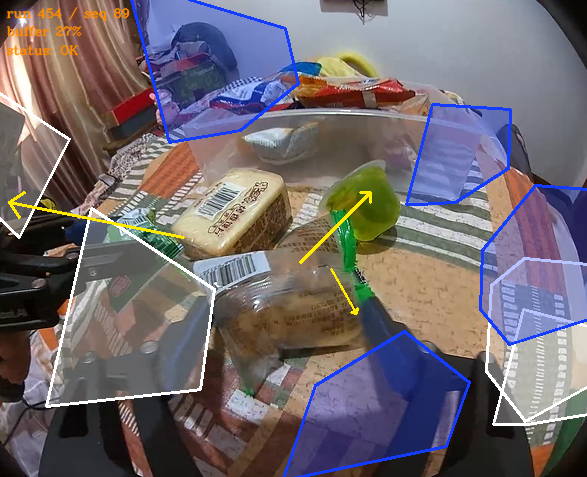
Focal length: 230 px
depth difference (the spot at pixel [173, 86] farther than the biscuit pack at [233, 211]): 42.6 in
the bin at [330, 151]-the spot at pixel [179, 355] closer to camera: the spot at pixel [179, 355]
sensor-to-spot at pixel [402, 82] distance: 8.7 in
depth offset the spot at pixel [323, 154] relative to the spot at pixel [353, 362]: 2.9 in
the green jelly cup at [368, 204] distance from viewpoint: 5.0 in
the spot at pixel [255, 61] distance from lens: 52.9 in
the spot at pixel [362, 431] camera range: 3.0 in
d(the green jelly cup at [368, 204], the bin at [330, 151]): 2.7 in
